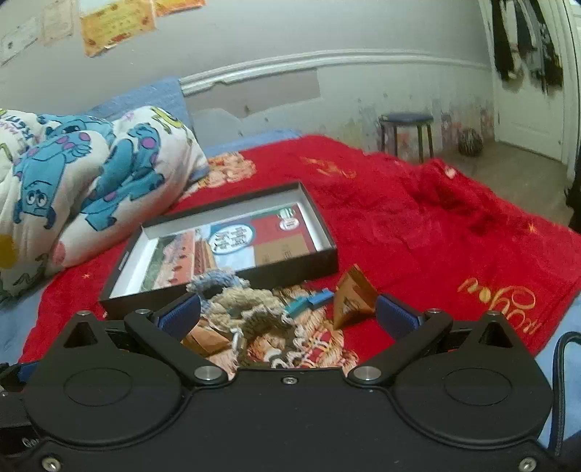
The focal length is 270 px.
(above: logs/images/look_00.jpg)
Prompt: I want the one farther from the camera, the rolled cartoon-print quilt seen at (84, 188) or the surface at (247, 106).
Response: the surface at (247, 106)

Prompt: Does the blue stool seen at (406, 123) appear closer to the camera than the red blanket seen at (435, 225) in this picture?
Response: no

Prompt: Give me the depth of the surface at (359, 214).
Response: 409 mm

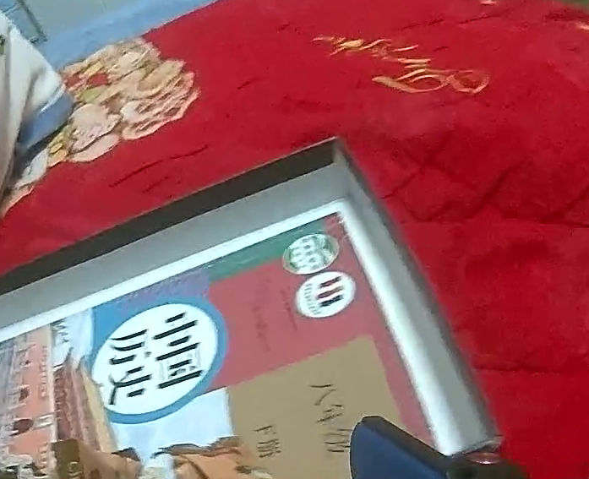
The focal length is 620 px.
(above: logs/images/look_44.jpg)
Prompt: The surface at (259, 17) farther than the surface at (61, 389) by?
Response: 355 mm

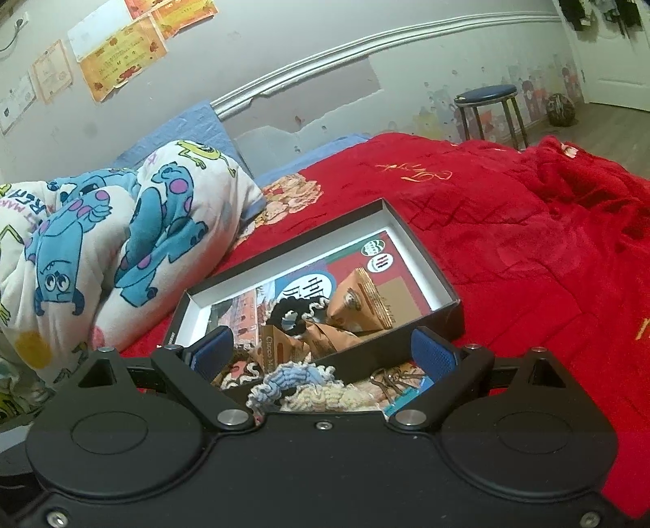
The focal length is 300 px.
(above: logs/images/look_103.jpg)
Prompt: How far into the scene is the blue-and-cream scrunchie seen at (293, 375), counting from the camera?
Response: 200 mm

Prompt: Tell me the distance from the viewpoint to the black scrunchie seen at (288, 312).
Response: 306 mm

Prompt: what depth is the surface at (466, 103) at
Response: 1034 mm

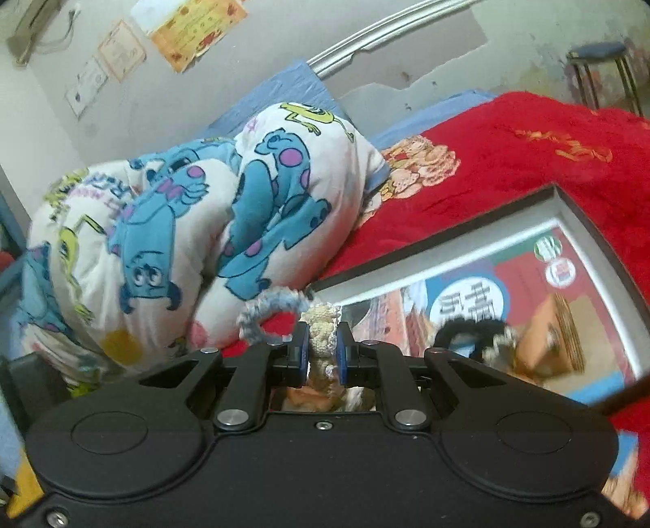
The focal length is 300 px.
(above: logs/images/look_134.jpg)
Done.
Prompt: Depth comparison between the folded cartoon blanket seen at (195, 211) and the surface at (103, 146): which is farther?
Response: the surface at (103, 146)

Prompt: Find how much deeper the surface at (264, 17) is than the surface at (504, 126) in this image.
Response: 421 mm

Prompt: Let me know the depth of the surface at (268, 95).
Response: 1038 mm

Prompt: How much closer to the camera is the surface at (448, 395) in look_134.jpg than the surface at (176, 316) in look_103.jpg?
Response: 319 mm

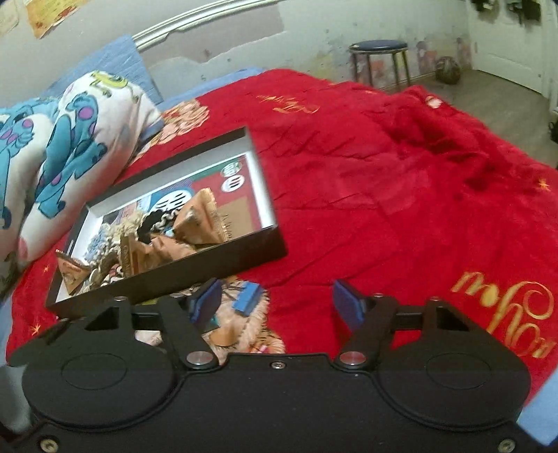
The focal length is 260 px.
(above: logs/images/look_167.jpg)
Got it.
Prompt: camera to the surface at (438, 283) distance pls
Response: 157 mm

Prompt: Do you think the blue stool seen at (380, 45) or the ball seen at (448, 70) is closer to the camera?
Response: the blue stool

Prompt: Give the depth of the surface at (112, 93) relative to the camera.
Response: 450 mm

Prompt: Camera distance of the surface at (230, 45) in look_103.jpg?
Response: 999 mm

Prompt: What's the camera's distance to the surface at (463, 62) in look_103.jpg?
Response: 1287 mm

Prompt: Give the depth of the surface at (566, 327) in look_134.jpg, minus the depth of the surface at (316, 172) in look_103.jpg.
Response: -595 mm

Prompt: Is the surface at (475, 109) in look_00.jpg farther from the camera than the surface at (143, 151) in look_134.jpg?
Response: yes

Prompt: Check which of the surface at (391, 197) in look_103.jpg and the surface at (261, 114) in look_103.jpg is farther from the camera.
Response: the surface at (261, 114) in look_103.jpg

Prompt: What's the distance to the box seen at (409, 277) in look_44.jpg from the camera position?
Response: 287 mm

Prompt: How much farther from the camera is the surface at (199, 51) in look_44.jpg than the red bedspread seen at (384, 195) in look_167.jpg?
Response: 419 mm

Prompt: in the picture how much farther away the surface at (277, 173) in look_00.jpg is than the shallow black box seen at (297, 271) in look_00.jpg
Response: 342 mm

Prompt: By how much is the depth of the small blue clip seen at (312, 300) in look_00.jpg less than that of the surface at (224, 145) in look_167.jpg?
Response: 97 mm

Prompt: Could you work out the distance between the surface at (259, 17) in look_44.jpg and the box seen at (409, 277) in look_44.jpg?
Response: 483 mm

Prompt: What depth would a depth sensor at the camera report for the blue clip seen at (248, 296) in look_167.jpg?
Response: 199 mm

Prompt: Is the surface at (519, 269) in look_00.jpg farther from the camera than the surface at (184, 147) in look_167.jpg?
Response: no

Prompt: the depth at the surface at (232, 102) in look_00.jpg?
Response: 1241 mm

